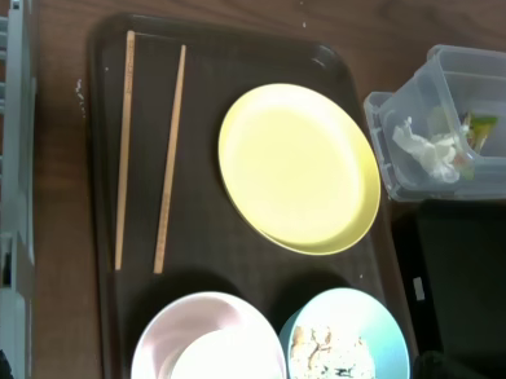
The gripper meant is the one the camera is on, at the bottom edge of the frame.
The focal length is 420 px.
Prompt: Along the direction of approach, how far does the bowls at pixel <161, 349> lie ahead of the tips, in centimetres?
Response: ~17.2 cm.

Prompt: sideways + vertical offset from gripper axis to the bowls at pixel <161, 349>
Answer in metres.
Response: 0.035 m left / 0.149 m down.

